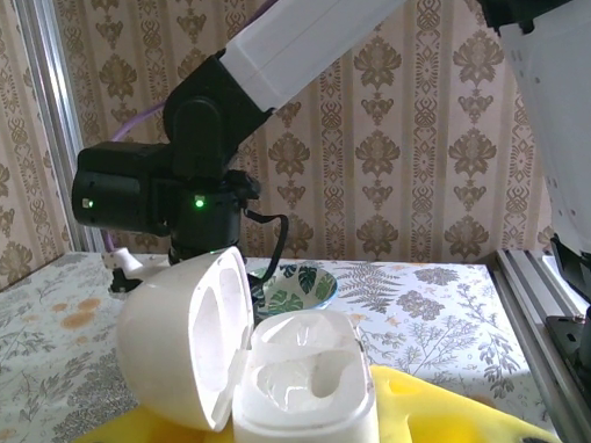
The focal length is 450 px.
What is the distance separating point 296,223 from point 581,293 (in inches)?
17.95

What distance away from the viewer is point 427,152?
2.242 ft

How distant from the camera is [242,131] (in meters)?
0.32

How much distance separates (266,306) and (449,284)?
0.836 feet

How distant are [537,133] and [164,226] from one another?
1.004 ft

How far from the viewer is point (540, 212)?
676 millimetres

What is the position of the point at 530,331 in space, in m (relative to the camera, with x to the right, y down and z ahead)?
(0.264, 0.124, 0.500)

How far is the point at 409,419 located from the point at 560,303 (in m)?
0.58

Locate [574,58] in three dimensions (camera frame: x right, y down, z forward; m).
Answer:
(0.190, -0.111, 0.303)

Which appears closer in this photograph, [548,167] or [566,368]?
[548,167]

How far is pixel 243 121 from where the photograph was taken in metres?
0.32

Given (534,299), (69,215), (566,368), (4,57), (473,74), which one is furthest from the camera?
(69,215)

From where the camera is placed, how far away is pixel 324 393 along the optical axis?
0.207ft

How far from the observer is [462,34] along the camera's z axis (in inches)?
24.53

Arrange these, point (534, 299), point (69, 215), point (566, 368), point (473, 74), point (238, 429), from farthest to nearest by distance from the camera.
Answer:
point (69, 215), point (473, 74), point (534, 299), point (566, 368), point (238, 429)

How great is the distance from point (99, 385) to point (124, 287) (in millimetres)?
114

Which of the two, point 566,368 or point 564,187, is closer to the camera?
point 564,187

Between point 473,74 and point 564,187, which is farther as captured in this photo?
point 473,74

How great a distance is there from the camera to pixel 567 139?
32.5 centimetres

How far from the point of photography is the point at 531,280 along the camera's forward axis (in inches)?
23.96

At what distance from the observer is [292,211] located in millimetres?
763

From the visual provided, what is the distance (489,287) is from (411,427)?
1.929ft

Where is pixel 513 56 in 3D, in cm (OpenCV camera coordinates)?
(16.3, -12.3, 33.3)
